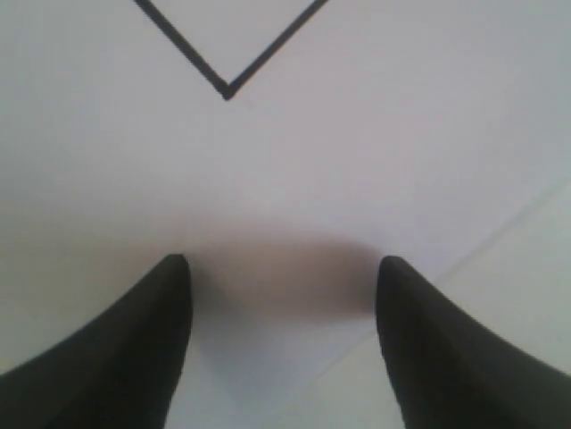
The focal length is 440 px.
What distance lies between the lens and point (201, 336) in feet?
0.455

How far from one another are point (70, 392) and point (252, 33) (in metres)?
0.098

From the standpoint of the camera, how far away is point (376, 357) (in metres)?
0.143

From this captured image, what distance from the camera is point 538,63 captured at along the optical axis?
128 millimetres

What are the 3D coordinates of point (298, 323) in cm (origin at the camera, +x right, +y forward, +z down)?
(0.4, 14.0, 4.0)

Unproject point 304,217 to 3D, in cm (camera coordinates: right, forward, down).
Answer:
(0.6, 13.3, 0.7)

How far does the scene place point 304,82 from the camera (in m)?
0.126

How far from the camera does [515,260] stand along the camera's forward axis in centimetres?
13.9

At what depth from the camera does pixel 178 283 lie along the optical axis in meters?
0.115

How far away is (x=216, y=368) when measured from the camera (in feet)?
0.462

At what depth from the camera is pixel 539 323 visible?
143 millimetres

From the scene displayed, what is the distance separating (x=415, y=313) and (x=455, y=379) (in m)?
0.020

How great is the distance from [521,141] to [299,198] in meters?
0.068

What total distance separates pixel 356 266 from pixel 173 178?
62 mm

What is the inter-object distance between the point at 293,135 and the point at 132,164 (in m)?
0.048

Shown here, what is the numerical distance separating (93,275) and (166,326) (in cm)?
4.2

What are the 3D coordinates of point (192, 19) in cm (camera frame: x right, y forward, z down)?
(-2.5, 12.2, -4.9)

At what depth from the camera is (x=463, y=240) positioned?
13.7 centimetres
